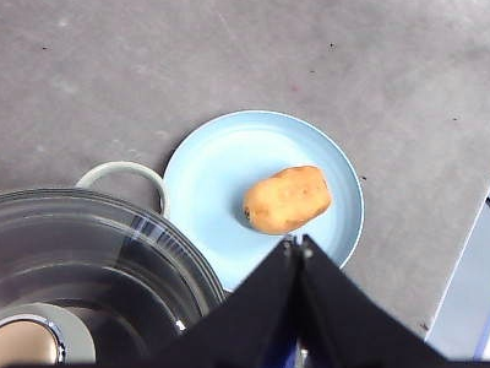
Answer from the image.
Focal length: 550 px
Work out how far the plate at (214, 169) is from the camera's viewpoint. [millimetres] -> Roughly 571 millimetres
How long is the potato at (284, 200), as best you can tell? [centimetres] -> Roughly 8.8 centimetres
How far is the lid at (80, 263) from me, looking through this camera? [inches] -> Roughly 15.7 inches
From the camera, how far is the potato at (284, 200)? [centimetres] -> Roughly 52.6 centimetres
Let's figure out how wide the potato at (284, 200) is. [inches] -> Roughly 2.3 inches
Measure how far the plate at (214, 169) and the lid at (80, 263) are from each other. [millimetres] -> Roughly 195 millimetres
